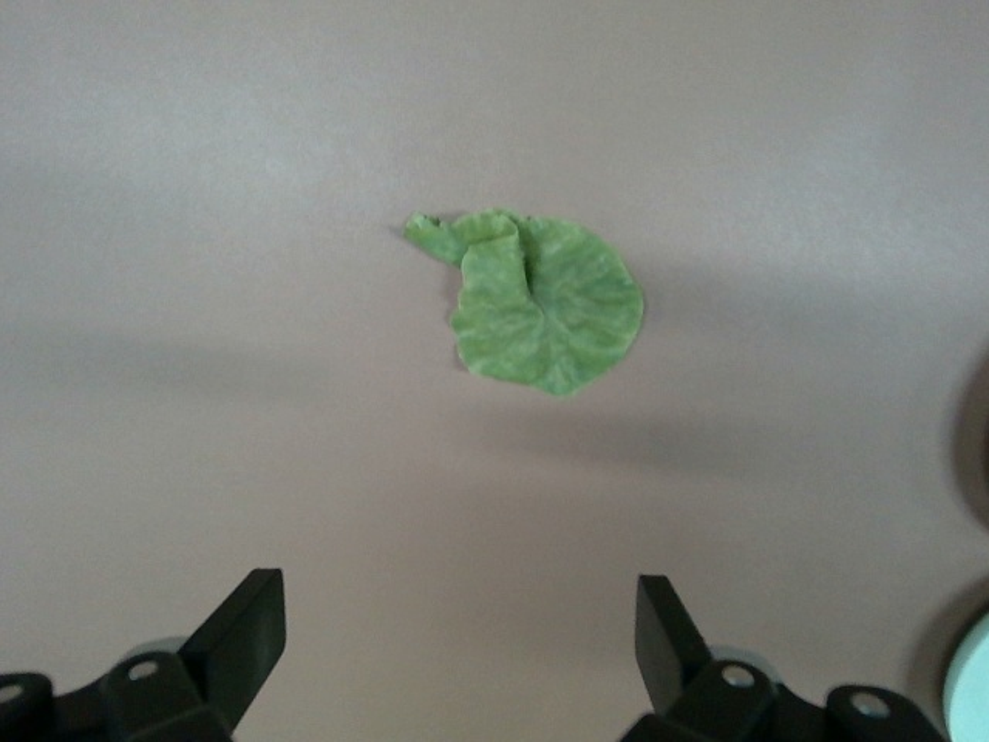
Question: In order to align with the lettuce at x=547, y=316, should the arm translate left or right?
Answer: Right.

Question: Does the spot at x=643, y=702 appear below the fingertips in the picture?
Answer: Yes.

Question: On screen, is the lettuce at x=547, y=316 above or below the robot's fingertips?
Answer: Above.

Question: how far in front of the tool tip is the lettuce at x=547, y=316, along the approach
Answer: 21.3 cm.

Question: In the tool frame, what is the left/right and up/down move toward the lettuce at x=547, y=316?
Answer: 4.0 cm right; 8.2 cm up.

